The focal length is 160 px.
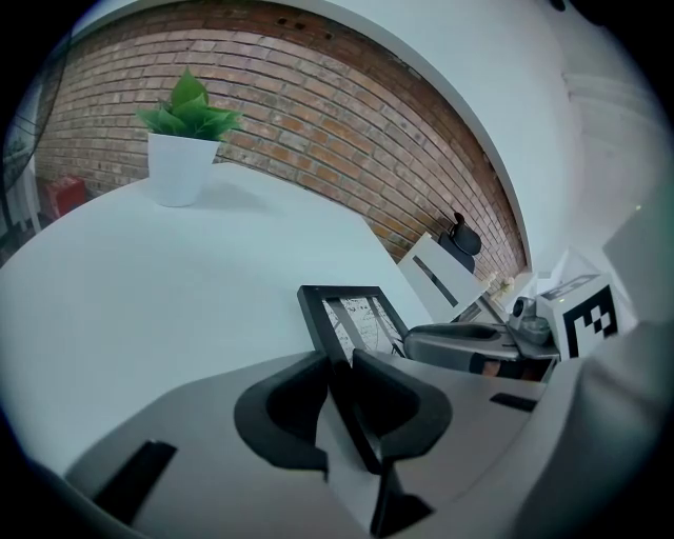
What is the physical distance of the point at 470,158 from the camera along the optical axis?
0.605 metres

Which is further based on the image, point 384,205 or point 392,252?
point 392,252

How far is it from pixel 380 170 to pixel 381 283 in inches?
23.02

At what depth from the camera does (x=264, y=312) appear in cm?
13.2

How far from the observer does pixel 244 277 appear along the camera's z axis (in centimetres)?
14.8

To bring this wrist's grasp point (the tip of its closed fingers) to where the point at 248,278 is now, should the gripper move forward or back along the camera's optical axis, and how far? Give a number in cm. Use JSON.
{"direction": "forward", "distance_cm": 4.0}

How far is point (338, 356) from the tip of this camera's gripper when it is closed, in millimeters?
14

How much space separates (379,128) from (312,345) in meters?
0.770

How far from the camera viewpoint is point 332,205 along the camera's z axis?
0.588 meters

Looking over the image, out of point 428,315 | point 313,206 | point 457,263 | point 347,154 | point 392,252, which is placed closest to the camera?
point 428,315

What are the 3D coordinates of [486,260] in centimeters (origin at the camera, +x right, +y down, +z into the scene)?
(133.3, -10.2, 115.0)

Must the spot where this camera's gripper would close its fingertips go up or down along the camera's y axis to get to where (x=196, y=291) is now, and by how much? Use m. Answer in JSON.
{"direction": "up", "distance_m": 0.037}

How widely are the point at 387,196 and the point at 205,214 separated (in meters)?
0.715

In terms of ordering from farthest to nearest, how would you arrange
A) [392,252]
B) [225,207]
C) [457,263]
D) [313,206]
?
1. [392,252]
2. [457,263]
3. [313,206]
4. [225,207]

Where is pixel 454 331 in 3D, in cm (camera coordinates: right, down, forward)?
(10.9, 5.7, 12.7)

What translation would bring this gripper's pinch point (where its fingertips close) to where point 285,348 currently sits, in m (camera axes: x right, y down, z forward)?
(-0.051, 0.008, 0.006)

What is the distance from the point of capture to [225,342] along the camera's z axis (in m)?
0.095

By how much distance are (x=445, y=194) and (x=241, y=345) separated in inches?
40.23

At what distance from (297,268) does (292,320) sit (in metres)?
0.079

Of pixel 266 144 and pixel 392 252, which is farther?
pixel 392 252

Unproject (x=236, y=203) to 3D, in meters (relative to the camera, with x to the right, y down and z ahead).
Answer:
(-0.192, -0.127, 0.255)

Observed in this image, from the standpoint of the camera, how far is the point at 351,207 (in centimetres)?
70.4

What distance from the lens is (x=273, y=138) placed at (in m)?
0.473

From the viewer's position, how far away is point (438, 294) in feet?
1.781

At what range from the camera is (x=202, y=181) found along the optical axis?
17.8 cm

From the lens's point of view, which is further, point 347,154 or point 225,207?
point 347,154

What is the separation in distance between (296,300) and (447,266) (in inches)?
23.44
